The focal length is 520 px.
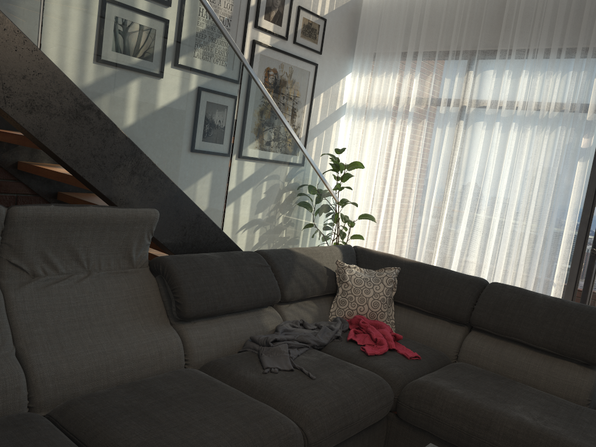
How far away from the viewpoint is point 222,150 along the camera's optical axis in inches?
109

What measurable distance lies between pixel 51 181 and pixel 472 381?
8.86 ft

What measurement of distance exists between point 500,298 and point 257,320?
1.32 metres

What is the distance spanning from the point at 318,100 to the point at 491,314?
299 centimetres

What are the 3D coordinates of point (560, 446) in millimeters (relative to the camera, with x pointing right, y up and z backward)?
(963, -816, -1891)

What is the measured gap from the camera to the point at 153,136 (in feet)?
7.98

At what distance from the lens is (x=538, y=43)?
13.7 ft

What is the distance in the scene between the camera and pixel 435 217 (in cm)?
473

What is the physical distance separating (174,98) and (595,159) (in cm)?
336

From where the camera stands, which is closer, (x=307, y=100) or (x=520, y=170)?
(x=520, y=170)

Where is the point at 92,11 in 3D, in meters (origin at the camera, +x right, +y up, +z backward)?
(-0.84, 0.86, -2.11)

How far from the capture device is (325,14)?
16.2 ft

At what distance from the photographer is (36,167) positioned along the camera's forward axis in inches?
115

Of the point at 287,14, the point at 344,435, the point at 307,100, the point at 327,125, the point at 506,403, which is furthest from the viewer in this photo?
the point at 327,125

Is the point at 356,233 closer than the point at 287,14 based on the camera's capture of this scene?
No

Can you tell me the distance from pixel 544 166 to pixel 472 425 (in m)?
2.74

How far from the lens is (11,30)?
1858 mm

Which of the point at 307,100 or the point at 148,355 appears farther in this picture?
the point at 307,100

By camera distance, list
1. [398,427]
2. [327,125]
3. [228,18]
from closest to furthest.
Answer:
[398,427] → [228,18] → [327,125]

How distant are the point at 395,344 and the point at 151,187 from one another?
146 centimetres

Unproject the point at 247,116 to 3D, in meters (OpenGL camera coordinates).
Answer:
(-0.28, 0.59, -2.86)

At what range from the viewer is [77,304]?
2011 mm

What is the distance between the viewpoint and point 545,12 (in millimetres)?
4213
